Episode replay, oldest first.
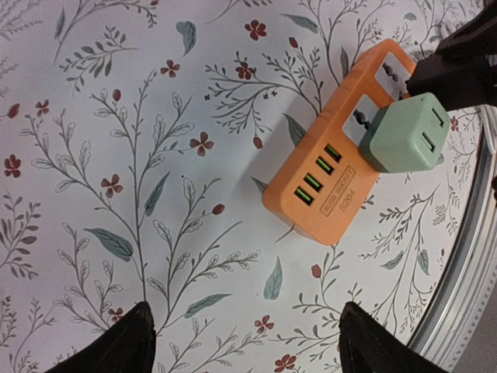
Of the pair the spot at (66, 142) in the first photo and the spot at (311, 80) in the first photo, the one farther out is the spot at (311, 80) in the first photo.
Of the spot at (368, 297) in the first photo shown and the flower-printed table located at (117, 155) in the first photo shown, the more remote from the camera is the spot at (368, 297) in the first photo shown.
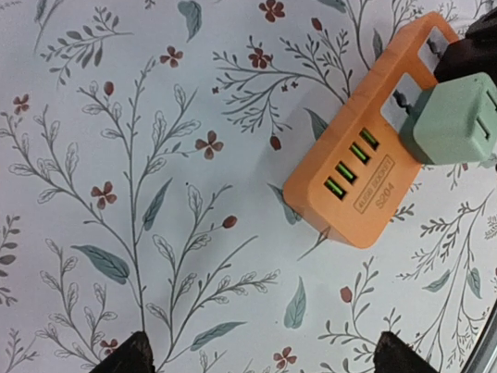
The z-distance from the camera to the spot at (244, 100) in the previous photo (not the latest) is 168mm.
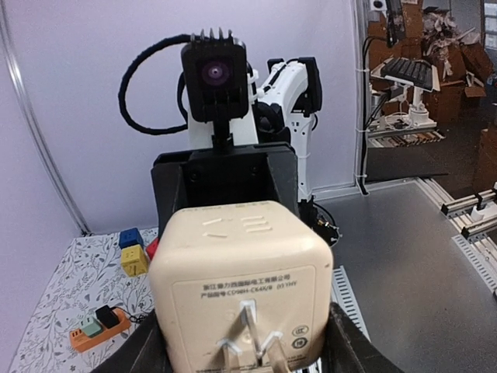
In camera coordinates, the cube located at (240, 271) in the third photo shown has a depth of 71mm.
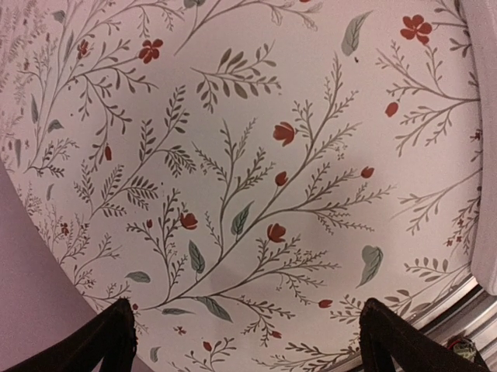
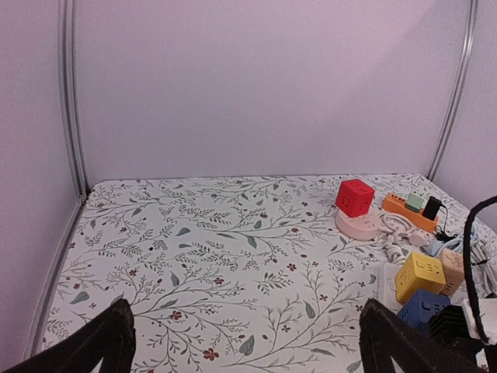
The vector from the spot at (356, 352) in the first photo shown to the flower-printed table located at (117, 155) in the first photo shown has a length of 161mm.
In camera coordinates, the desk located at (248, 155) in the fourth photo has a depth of 147mm.
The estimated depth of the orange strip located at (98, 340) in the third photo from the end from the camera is 468mm.
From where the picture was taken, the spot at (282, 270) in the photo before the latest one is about 154mm away.
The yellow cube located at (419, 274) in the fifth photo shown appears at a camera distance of 310mm.
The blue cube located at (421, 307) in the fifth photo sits 260mm from the camera.
